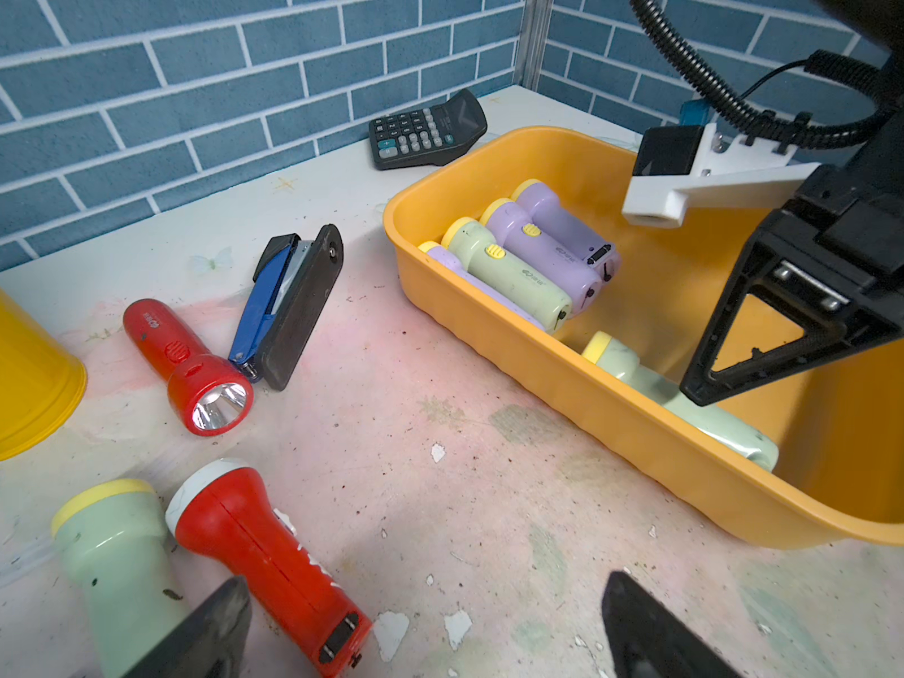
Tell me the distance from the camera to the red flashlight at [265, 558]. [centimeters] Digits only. 18.7
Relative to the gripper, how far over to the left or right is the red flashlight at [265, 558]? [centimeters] left 7.9
